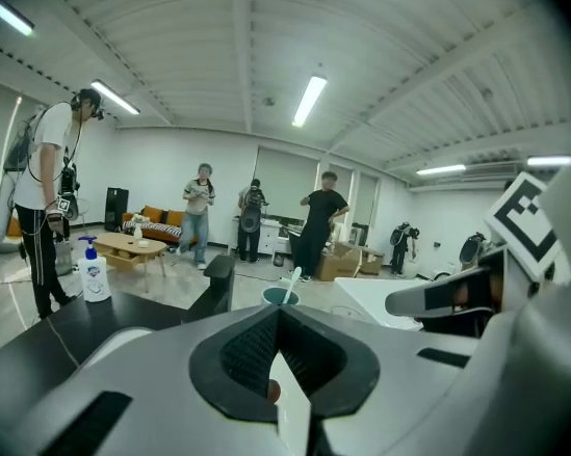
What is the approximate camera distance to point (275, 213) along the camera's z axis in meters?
3.745

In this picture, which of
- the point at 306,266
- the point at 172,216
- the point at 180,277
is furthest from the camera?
the point at 172,216

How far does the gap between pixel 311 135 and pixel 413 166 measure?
2.740 m

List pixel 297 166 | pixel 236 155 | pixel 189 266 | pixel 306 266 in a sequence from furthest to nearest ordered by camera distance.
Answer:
1. pixel 297 166
2. pixel 236 155
3. pixel 306 266
4. pixel 189 266

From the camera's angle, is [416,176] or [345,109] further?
[416,176]

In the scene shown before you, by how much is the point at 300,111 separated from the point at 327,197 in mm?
1335

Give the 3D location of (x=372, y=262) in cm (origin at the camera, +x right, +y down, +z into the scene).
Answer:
(197.1, 76.9, 326.8)

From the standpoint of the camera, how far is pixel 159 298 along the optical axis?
122.7cm

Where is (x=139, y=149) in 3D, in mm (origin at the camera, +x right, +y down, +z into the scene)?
(-3513, -1953, 2695)

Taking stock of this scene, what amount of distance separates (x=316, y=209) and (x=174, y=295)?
2173 millimetres

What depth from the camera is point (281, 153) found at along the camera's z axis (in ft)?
11.817

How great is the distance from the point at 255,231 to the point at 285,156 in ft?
6.871

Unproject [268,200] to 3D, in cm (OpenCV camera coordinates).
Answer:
(-39.2, -64.6, 367.4)

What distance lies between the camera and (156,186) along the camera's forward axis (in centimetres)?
292.8

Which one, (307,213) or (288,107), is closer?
(288,107)

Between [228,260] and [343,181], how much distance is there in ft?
13.784

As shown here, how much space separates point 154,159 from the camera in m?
2.835

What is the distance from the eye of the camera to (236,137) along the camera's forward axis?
324.4 cm

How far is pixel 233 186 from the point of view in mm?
3367

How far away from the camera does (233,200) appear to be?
3400 millimetres

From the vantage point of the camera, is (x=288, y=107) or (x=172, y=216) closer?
(x=288, y=107)

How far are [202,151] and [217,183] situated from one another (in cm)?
86.2

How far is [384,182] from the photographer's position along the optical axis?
13.289 feet
